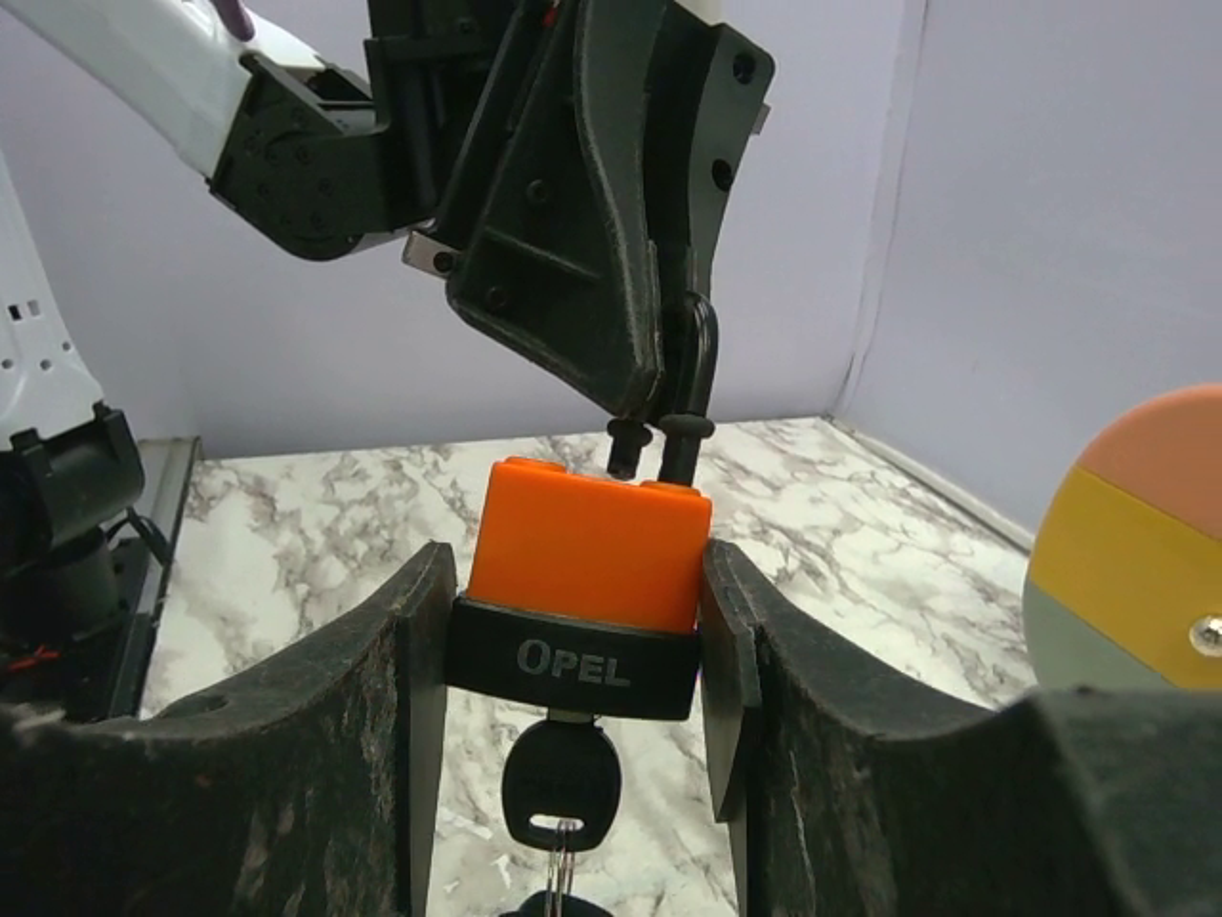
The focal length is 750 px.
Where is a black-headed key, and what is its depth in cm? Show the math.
Position in the image: (560, 778)
Endpoints: (503, 786), (621, 786)
Size in the image = 621 - 503 = 118 px
Real size: about 2.2 cm
Distance from the camera = focal length * real size / size in the image = 750 * 2.2 / 118 = 14.0 cm
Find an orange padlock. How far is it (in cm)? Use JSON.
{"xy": [589, 551], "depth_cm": 13.3}
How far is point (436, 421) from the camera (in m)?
0.807
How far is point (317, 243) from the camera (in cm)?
29.2
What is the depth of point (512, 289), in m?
0.203
